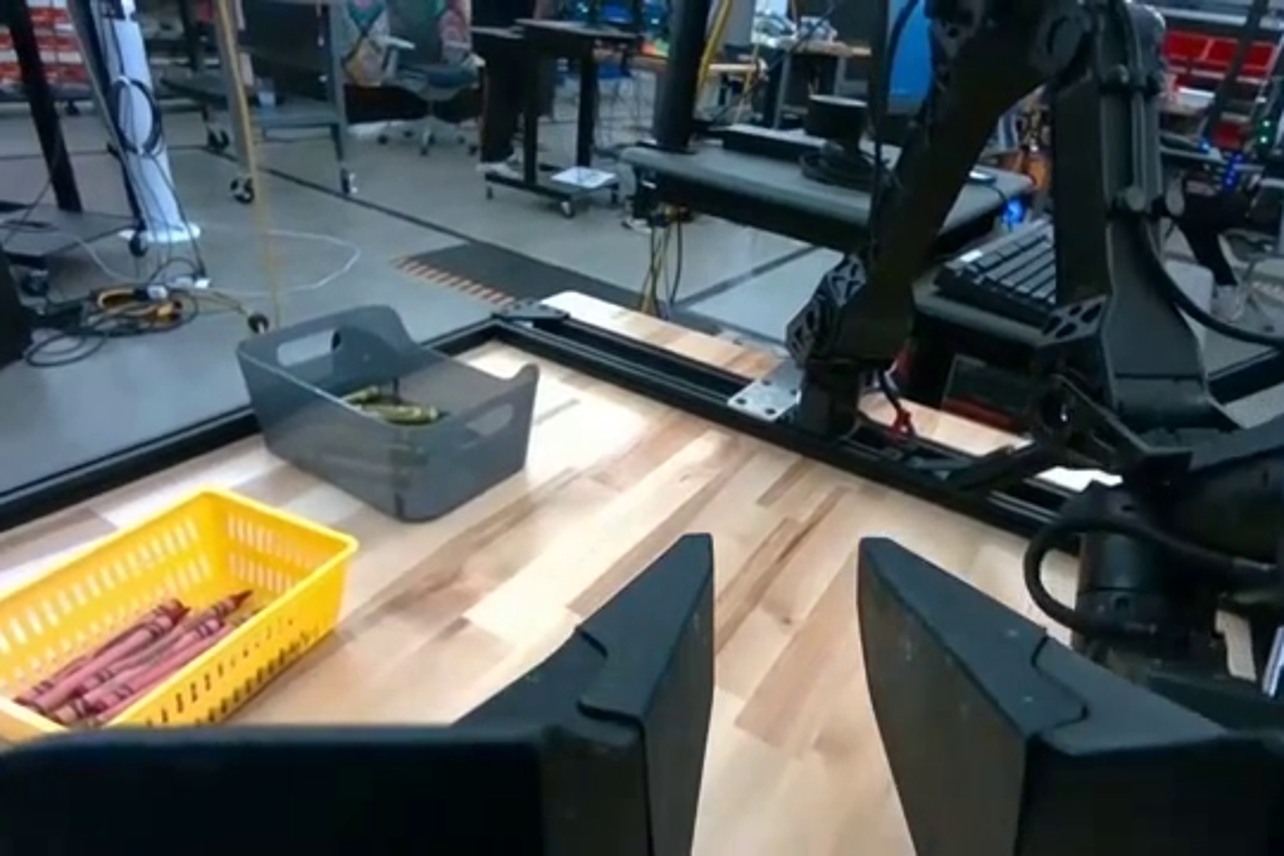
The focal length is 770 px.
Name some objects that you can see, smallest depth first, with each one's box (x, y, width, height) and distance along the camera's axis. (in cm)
1. gray plastic basket: [238, 307, 302, 214], 60.9 cm
2. black rolling cart: [473, 19, 167, 197], 408.5 cm
3. black office chair: [376, 26, 104, 129], 489.0 cm

